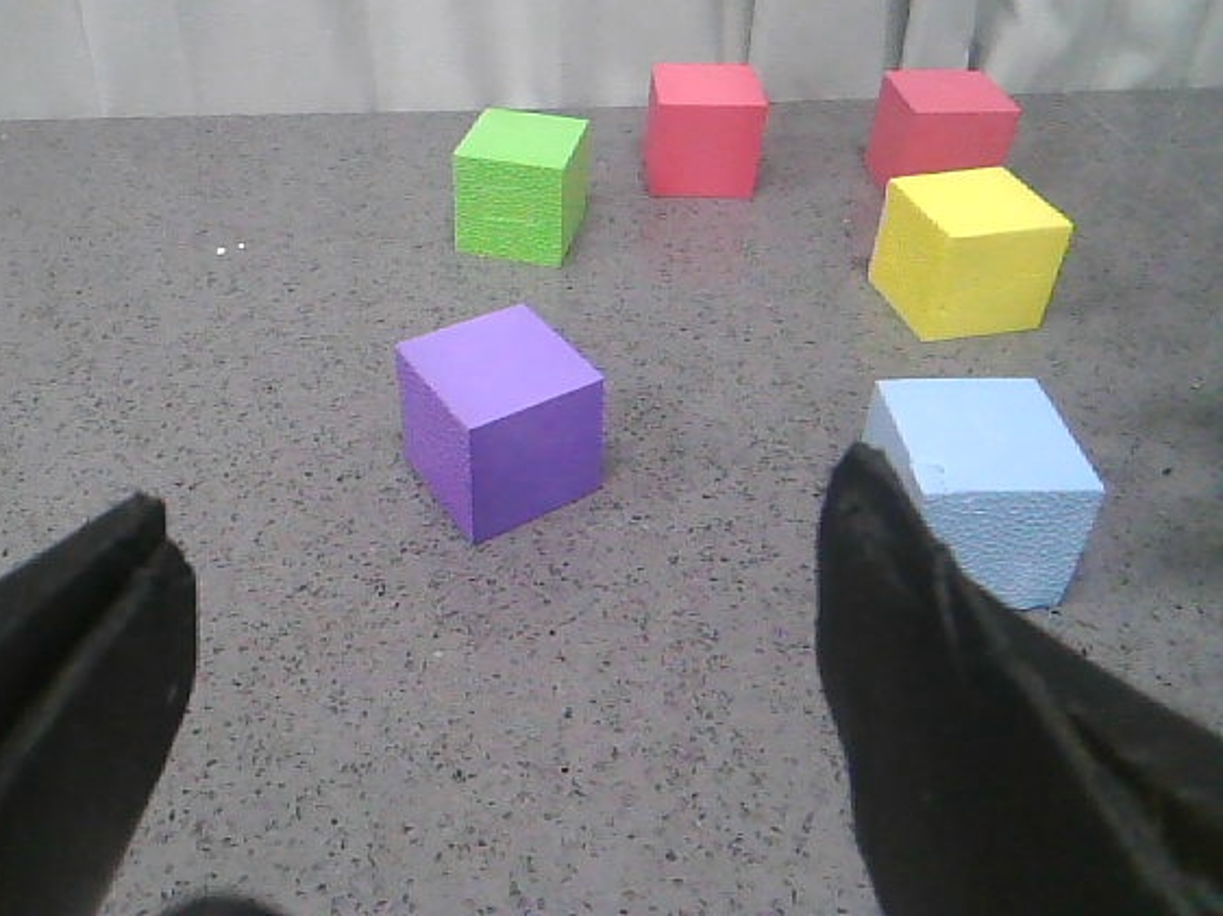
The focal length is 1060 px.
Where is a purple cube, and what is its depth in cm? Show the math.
Location: (499, 394)
Edge pixels: (473, 321), (537, 515)
Apparent size = sqrt((537 - 473)^2 + (515 - 321)^2) = 204 px
Real size ≈ 8.1 cm
Distance = focal length * real size / apparent size = 1060 * 8.1 / 204 = 42.1 cm
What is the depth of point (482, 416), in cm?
38.1
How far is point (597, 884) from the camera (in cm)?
30.6
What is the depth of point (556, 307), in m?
0.544
